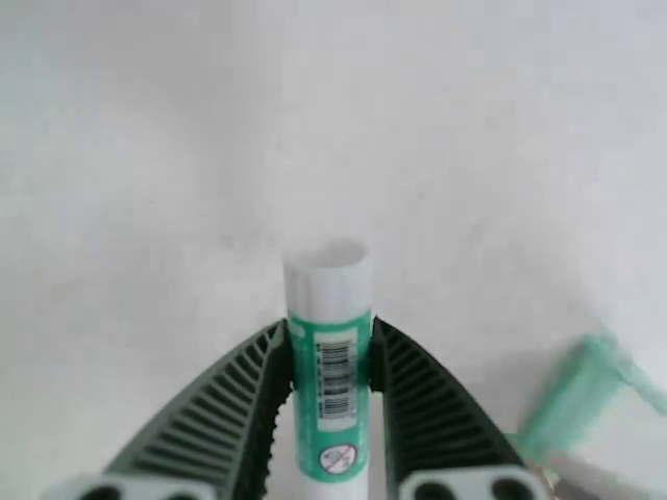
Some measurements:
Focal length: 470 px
the glue stick near (328, 365) depth (from camera) (cm) ... 11.5
shallower of pixel (40, 246) and pixel (520, 472) ... pixel (520, 472)
spatial distance the glue stick near (328, 365) to pixel (486, 157) (cm) ... 12.5
pixel (222, 343) depth (from camera) (cm) ... 21.4
